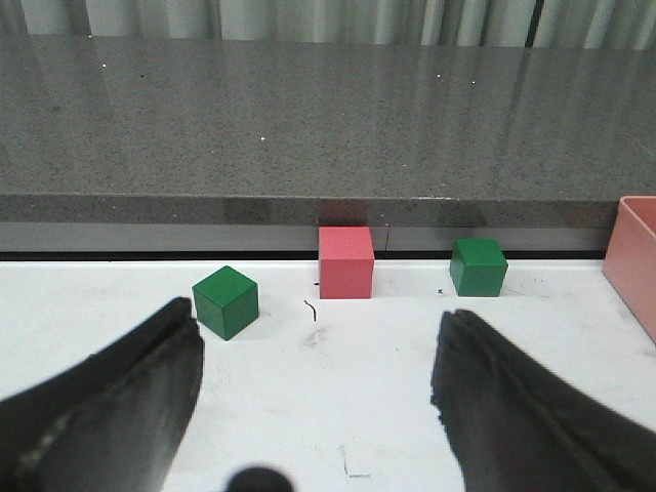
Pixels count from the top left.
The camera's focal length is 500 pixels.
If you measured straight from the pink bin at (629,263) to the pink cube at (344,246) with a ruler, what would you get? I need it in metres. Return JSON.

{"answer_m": 0.318}

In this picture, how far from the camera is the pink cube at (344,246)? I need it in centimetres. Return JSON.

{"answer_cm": 55.7}

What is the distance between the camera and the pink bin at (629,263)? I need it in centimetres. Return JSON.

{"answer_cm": 56.5}

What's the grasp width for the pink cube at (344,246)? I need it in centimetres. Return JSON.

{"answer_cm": 5.8}

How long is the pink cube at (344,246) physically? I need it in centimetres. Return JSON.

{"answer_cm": 8.1}

